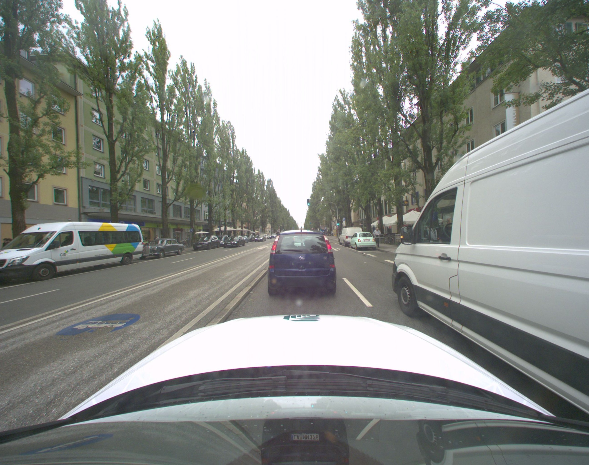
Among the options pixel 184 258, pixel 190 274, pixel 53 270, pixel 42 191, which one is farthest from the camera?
pixel 42 191

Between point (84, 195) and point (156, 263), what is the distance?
55.4 ft

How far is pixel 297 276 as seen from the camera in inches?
197

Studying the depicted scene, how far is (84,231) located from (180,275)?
24.6 ft

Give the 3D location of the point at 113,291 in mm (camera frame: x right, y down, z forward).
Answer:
(-4996, 1599, 5943)

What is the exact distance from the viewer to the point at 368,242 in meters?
17.7

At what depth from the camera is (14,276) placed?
28.0 ft

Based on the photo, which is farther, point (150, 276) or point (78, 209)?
point (78, 209)

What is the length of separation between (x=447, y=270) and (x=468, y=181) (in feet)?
3.59

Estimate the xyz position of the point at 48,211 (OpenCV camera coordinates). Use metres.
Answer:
(-22.02, -1.72, 19.43)

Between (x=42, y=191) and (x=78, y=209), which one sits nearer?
(x=42, y=191)

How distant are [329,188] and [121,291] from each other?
48450mm

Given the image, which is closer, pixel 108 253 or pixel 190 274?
pixel 190 274

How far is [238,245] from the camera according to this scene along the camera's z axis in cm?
2819

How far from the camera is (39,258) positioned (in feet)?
29.9

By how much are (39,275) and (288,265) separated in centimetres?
1118

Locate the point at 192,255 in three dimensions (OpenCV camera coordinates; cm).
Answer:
(-882, 201, 1837)

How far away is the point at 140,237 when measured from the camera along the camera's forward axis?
14.9 meters

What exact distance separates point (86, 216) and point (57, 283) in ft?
64.0

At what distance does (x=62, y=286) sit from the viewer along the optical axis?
25.2 feet

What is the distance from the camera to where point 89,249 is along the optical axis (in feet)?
37.0

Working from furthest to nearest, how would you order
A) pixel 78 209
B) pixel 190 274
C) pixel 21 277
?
pixel 78 209 → pixel 21 277 → pixel 190 274

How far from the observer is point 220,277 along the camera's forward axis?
7.18 m
